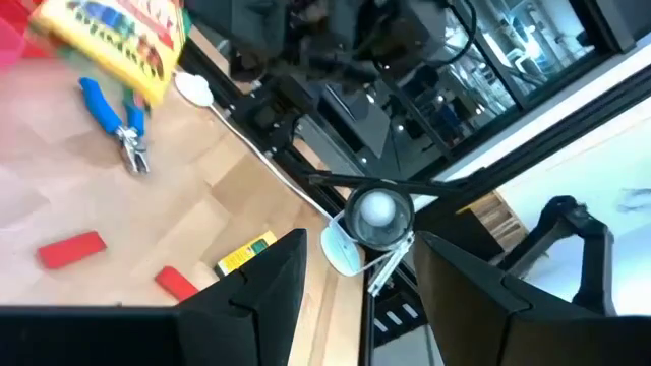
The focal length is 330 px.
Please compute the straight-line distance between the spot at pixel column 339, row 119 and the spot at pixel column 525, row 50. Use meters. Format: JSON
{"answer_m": 3.187}

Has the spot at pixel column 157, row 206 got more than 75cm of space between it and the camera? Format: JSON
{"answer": false}

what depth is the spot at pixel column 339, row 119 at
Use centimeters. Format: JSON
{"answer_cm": 103.1}

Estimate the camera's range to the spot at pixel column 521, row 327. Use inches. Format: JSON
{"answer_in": 2.2}

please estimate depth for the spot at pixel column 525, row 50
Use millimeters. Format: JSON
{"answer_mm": 3275}

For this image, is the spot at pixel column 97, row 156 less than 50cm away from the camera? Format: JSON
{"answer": true}

